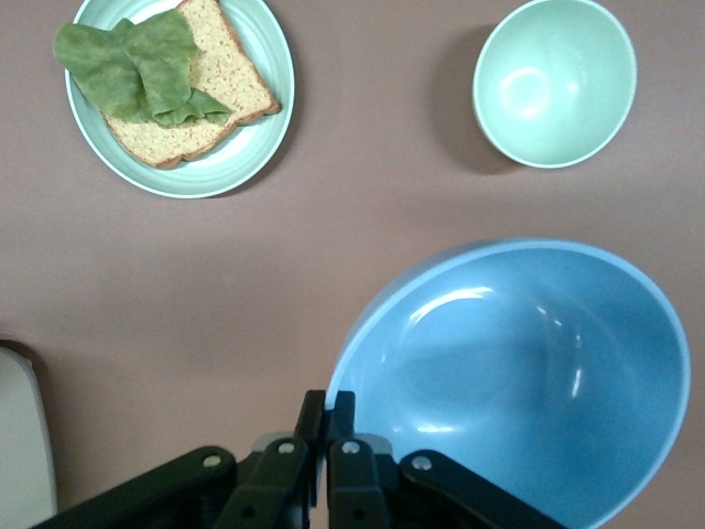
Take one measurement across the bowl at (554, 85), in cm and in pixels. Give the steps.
True span ≈ 13.3 cm
Opposite edges: (474, 83), (636, 83)
Span in pixels = 636 − 474 = 162 px
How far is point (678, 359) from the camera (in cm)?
15.1
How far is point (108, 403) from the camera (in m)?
0.459
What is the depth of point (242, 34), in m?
0.383
